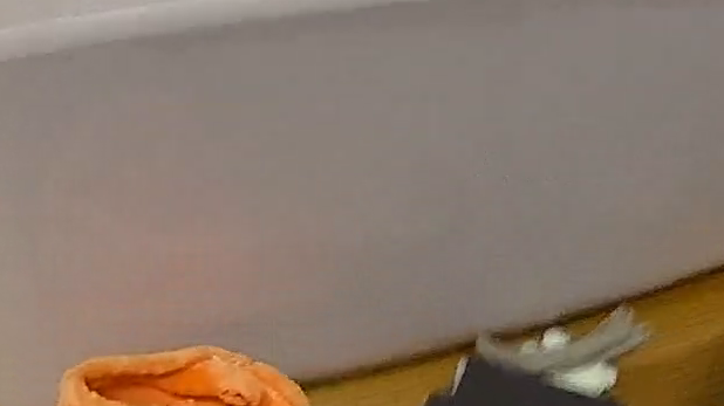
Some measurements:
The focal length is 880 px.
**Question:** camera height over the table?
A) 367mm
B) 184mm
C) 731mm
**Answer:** B

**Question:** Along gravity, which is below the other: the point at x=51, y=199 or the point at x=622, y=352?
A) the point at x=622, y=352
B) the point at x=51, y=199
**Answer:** A

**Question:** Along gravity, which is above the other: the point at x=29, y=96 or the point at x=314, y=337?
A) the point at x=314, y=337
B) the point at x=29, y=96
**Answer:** B

